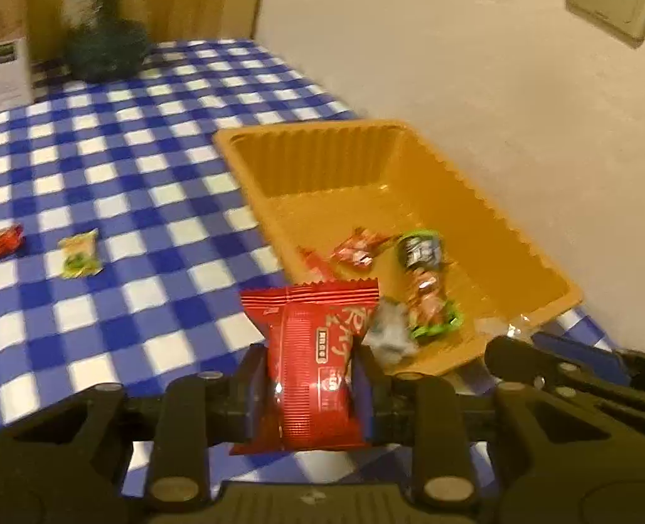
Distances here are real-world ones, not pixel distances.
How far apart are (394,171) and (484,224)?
127 mm

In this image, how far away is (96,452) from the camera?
0.068 m

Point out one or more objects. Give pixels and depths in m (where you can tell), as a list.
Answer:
- yellow-green wrapped sweet (80, 254): 0.331 m
- teal glass jar (108, 24)
- little red candy (2, 243): 0.316 m
- red crinkle-edged foil snack packet (312, 366): 0.142 m
- blue-and-white checked tablecloth (11, 322): 0.284 m

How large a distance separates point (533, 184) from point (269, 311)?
37.2 centimetres

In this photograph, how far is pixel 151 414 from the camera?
0.303ft

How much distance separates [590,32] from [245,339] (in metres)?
0.393

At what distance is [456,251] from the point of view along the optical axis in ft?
1.403

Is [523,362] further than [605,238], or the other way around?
[605,238]

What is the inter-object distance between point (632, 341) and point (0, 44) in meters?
0.758

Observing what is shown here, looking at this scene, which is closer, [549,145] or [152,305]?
[152,305]

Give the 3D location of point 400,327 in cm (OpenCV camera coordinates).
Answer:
(5.1, 4.3, 29.9)

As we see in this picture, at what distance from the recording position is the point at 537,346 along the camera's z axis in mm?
185

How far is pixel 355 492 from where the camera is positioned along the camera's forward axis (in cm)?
6.3

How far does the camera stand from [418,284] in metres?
0.348

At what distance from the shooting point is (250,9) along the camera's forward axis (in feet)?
2.395

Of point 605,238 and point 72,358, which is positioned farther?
point 605,238

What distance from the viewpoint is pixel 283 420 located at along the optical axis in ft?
0.443

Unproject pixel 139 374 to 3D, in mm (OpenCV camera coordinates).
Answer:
(-119, 74, 284)
